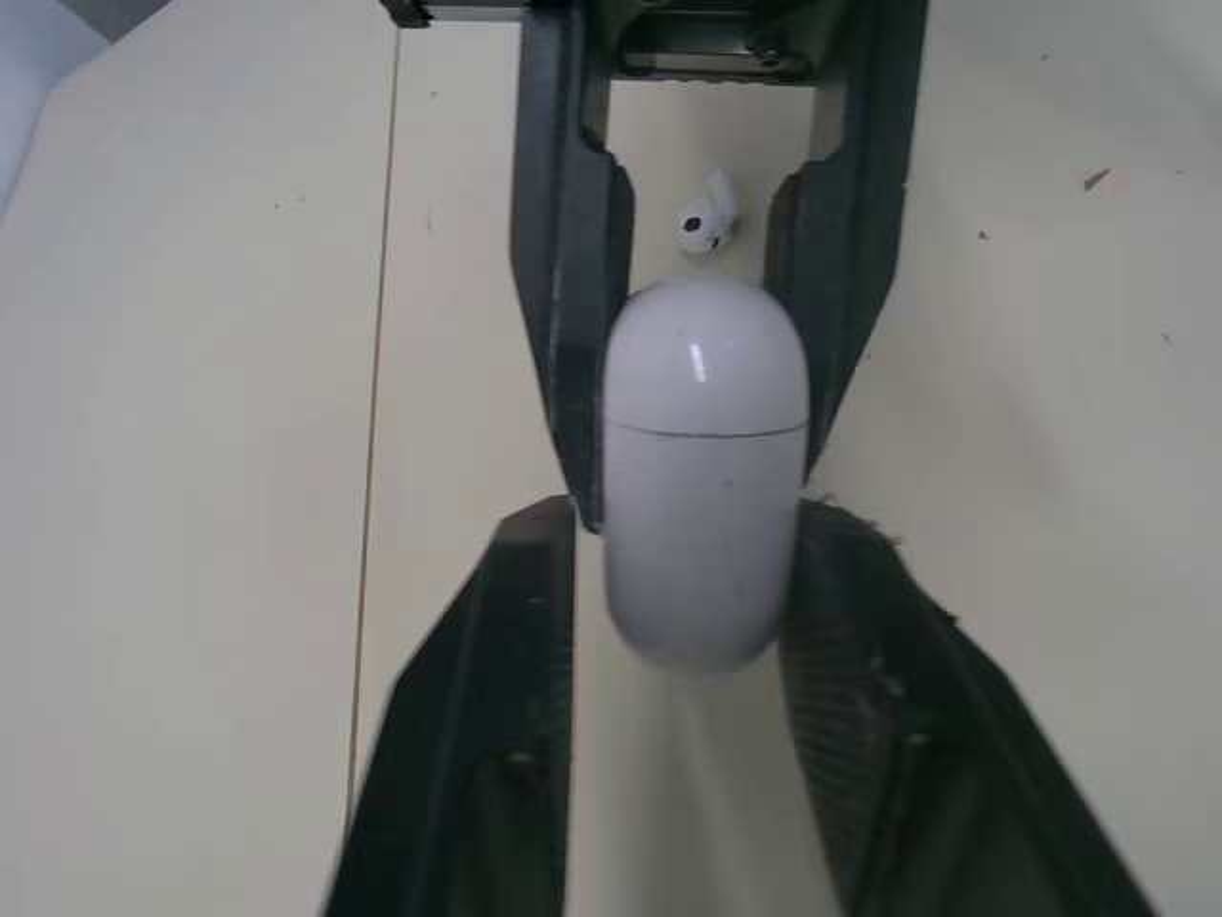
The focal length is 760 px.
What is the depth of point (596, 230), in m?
0.095
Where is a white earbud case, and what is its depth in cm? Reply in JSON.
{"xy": [703, 554], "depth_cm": 7.7}
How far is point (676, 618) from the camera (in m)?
0.079
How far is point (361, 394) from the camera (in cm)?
27.8
